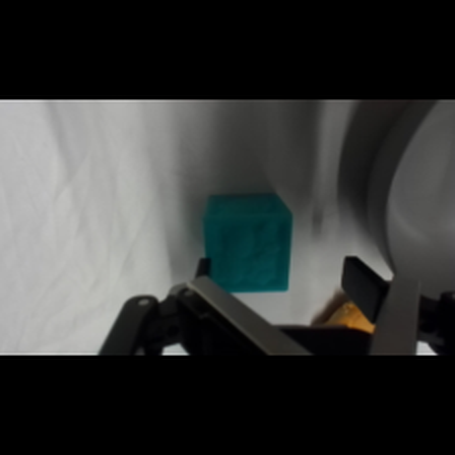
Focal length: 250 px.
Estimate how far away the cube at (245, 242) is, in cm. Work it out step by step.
True size ≈ 5.4 cm
Opposite edges: (204, 242), (289, 242)
Size in the image = 289 - 204 = 85 px
Distance from the camera = focal length · true size / size in the image = 250 · 5.4 / 85 = 15.9 cm
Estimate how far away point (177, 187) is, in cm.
19.4
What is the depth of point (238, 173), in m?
0.190
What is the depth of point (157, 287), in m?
0.225
